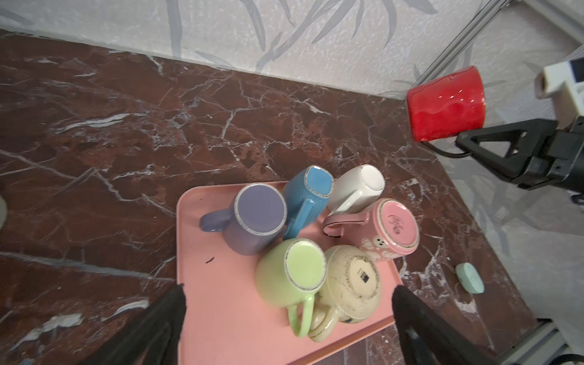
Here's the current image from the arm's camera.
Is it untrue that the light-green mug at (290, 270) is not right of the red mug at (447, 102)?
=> No
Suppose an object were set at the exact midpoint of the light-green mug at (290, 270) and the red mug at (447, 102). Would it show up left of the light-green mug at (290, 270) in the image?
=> No
